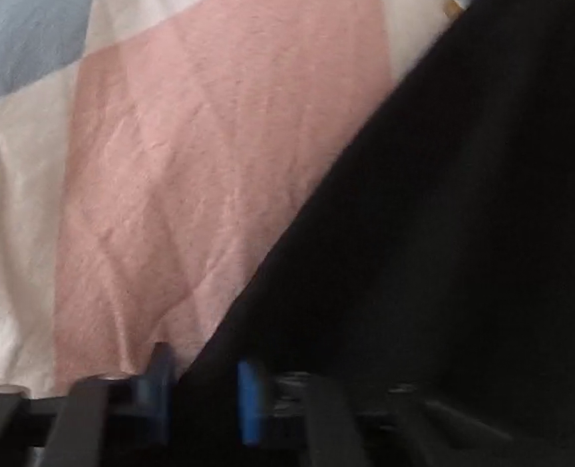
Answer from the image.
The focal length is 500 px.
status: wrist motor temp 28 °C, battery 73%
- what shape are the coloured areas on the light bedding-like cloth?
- They look like rectangular blocks, as in a large check pattern.
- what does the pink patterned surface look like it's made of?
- It looks like soft, wrinkled woven fabric.
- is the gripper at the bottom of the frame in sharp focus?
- No, the gripper parts along the bottom edge look blurry.
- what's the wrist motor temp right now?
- 28 °C
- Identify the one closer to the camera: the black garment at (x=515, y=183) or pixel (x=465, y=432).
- Pixel (x=465, y=432).
